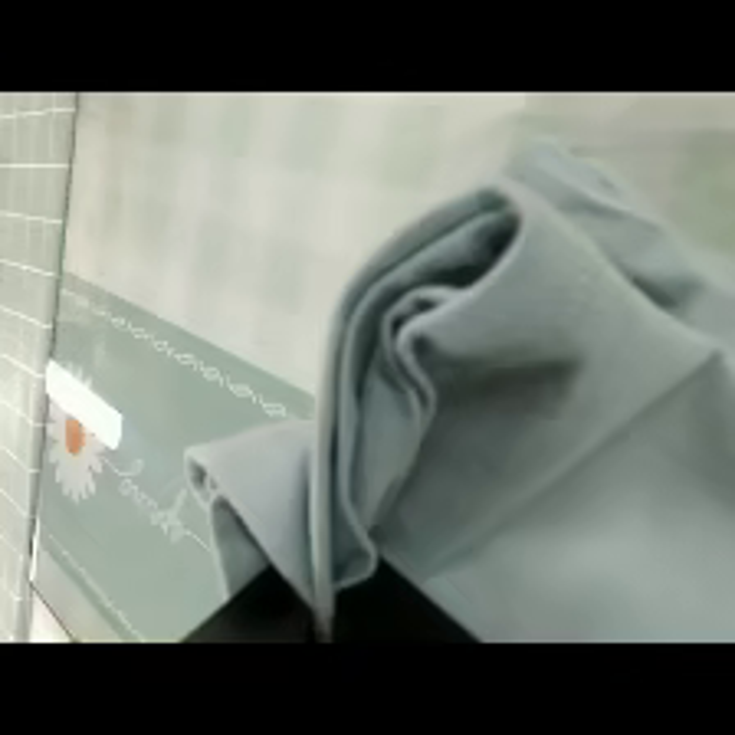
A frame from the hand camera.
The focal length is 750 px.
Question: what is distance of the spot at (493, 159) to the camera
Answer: 316 millimetres.

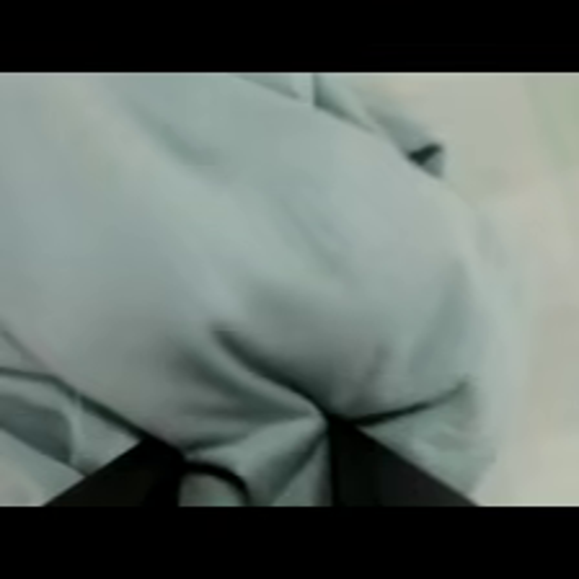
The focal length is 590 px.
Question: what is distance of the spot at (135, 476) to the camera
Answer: 146 millimetres.

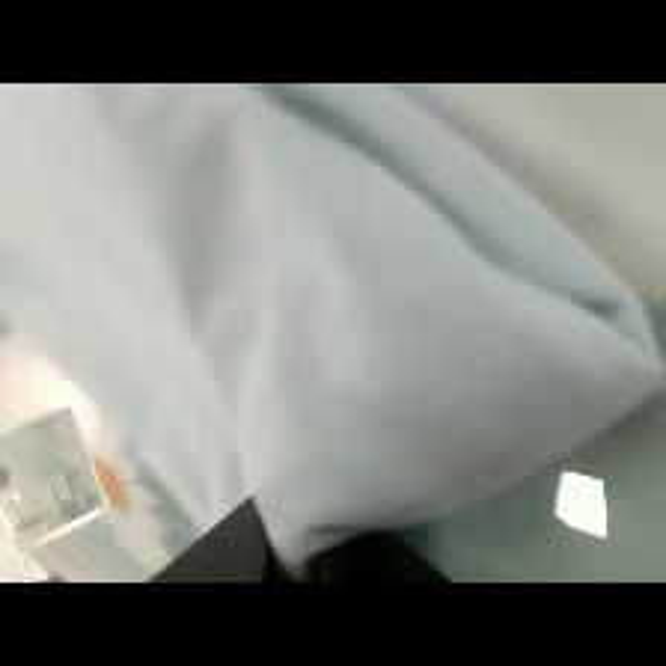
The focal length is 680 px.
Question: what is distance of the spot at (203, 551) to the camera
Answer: 143 millimetres.

